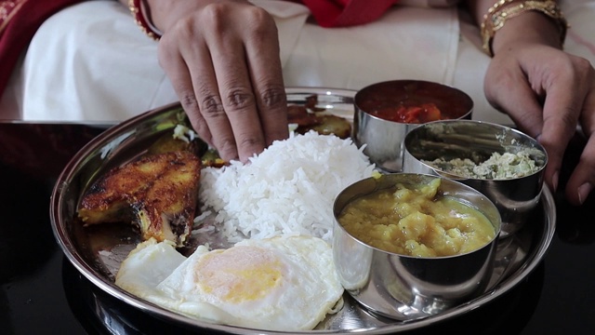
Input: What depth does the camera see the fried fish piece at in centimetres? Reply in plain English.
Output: Estimated at 60.1 centimetres.
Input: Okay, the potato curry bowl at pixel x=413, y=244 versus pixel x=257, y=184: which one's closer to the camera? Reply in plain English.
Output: The closer one is the potato curry bowl at pixel x=413, y=244.
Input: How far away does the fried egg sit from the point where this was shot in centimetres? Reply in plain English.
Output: About 52.1 centimetres.
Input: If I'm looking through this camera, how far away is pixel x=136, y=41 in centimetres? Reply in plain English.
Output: It's 84.1 centimetres away.
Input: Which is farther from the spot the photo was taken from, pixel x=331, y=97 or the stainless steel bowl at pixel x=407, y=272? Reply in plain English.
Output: Pixel x=331, y=97, I'd say.
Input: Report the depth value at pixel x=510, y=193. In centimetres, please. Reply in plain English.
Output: About 56.8 centimetres.
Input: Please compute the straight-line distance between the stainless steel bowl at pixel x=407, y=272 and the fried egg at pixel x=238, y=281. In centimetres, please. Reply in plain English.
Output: Estimated: 9.7 centimetres.
